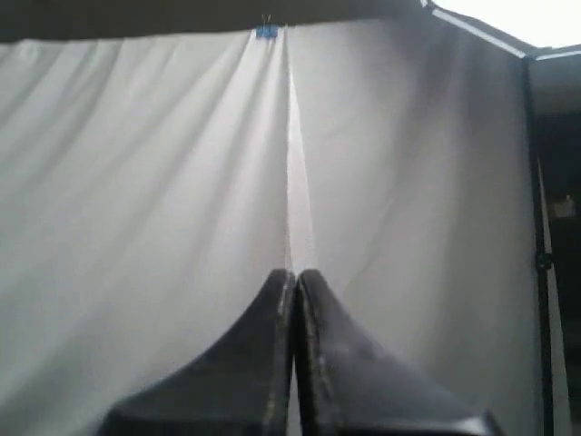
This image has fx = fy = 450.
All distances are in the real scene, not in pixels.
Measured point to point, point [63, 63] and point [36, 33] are 85 mm apart.
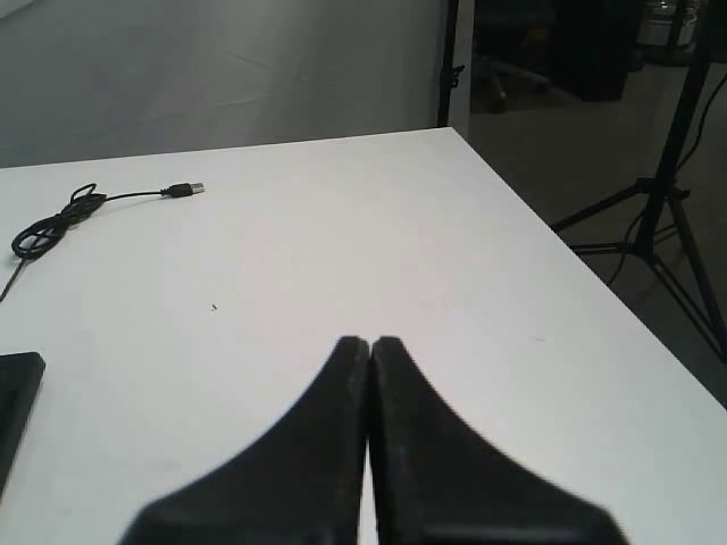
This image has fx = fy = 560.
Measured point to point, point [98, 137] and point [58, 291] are 675 mm apart.
